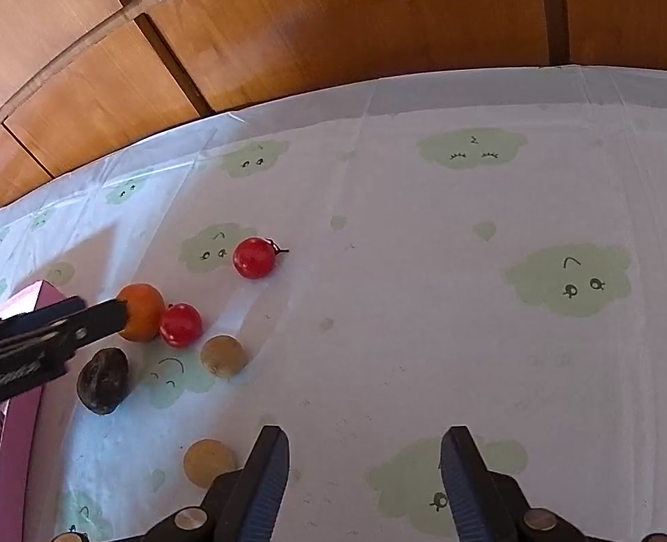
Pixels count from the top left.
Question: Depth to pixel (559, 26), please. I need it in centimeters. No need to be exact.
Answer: 29 cm

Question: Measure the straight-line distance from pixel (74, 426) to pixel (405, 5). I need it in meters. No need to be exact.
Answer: 0.42 m

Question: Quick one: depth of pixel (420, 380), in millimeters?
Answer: 192 mm

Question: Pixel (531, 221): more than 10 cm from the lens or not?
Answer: yes

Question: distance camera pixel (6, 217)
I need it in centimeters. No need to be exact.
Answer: 63 cm

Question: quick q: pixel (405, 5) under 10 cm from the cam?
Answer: no

